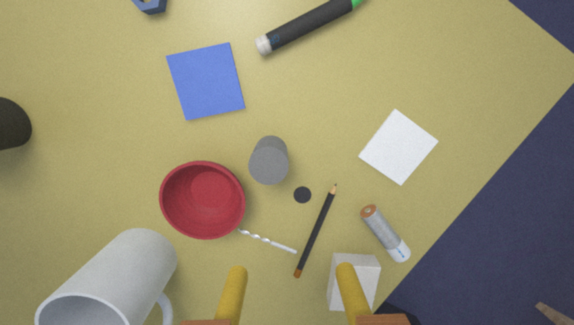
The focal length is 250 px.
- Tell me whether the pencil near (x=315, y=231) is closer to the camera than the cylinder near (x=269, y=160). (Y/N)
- N
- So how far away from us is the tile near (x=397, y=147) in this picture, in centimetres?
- The tile near (x=397, y=147) sits about 25.0 centimetres away.
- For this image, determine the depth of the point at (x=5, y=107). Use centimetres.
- 22.2 centimetres.
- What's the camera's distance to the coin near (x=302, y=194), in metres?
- Roughly 0.264 metres from the viewpoint.
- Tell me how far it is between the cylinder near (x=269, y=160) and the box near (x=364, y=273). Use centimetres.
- Close to 17.2 centimetres.
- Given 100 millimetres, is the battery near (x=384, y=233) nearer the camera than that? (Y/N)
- N
